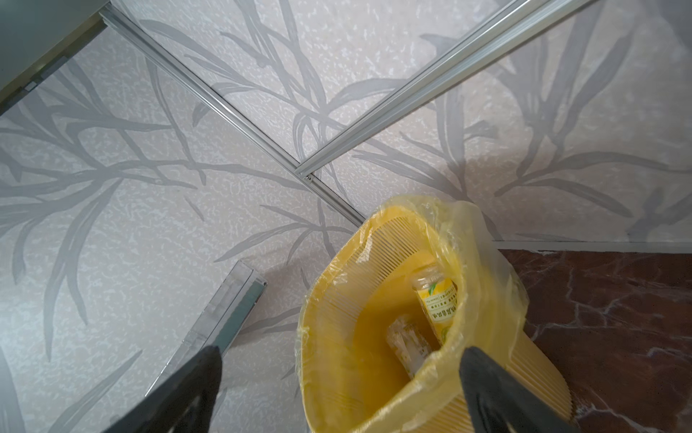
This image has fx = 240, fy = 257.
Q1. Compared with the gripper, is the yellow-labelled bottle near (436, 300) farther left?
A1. no

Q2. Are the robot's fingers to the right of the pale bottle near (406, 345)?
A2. no

